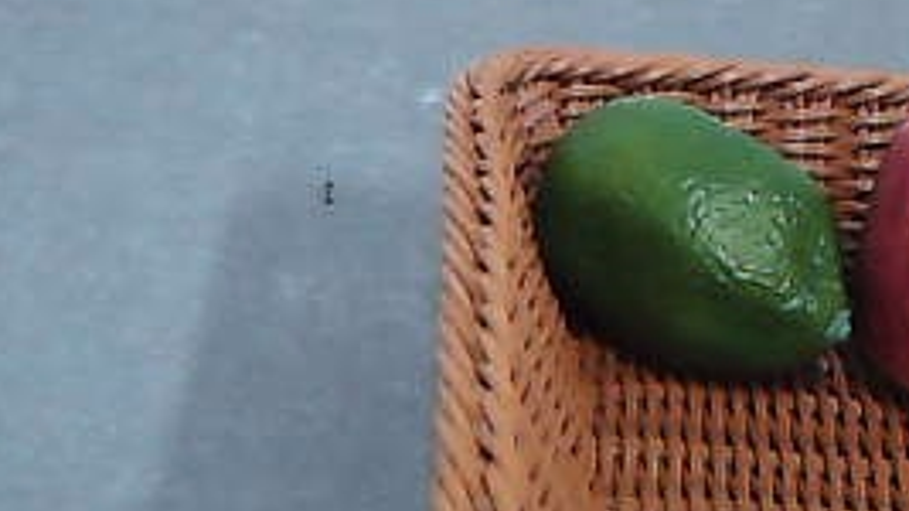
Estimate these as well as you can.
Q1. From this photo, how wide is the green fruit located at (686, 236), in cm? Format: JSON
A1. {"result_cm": 7.9}

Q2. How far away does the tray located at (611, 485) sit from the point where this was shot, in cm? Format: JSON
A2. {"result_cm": 33.5}

